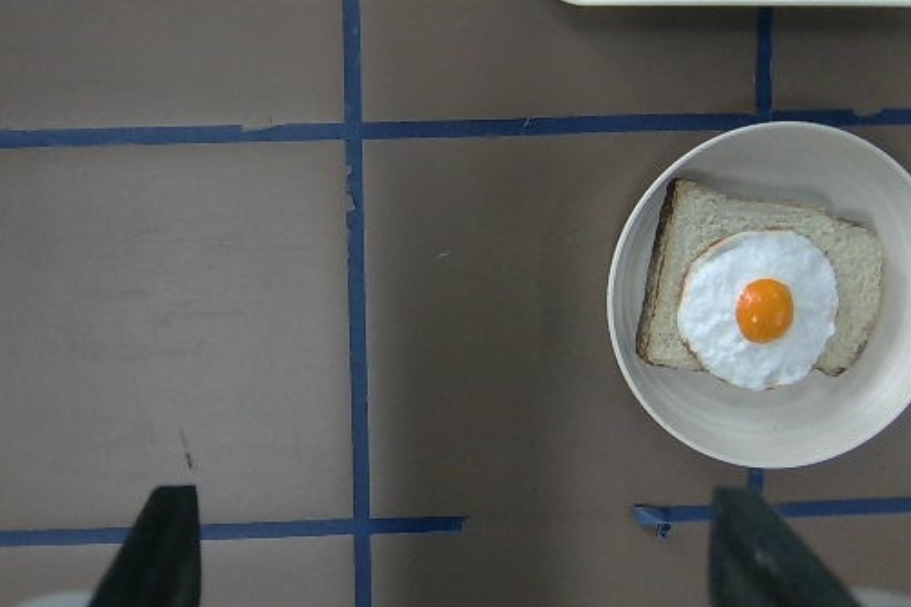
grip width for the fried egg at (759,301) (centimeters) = 9
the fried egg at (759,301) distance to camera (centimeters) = 47
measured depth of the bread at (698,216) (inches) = 19
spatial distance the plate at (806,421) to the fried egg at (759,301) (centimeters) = 9
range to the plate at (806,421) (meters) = 0.50
